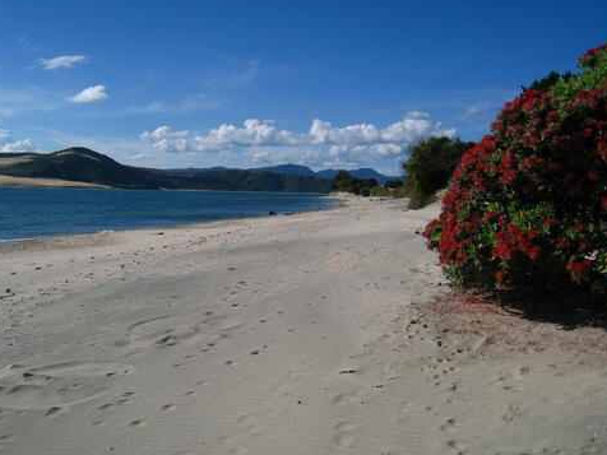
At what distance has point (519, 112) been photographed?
6.26m

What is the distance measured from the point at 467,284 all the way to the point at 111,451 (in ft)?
16.7

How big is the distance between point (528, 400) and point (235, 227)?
24.5 m

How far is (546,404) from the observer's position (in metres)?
4.31

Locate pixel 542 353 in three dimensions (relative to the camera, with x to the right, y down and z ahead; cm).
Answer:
(259, 137, 535)

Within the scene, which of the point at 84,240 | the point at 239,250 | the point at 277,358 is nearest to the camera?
the point at 277,358

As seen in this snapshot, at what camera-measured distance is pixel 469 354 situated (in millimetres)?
5491

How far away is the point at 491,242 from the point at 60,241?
69.2 ft

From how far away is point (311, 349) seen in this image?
612cm

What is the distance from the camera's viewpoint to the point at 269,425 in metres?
4.27

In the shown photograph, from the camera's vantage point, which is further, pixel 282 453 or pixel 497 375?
pixel 497 375

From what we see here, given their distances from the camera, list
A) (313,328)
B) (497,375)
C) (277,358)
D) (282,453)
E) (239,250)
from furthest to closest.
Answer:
(239,250), (313,328), (277,358), (497,375), (282,453)

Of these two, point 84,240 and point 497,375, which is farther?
point 84,240

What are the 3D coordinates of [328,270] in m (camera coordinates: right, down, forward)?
(0.55, 0.98, 10.81)

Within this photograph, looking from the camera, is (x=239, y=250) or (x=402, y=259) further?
(x=239, y=250)

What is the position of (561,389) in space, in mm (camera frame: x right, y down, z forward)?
(2370, 1492, 4552)

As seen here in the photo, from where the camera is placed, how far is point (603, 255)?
17.6 ft

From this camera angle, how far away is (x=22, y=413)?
4.61 meters

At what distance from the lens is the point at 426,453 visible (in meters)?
3.72

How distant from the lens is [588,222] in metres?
5.90

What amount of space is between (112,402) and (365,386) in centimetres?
263

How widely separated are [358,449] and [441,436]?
69 cm

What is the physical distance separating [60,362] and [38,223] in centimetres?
3271
